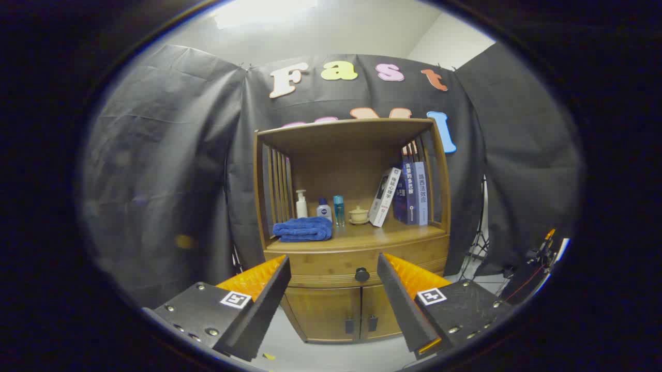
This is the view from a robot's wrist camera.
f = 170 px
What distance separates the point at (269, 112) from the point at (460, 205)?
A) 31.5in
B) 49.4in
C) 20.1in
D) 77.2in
B
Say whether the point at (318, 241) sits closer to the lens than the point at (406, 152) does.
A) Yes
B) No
A
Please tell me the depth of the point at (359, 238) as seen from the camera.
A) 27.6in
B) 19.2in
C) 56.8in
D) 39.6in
B
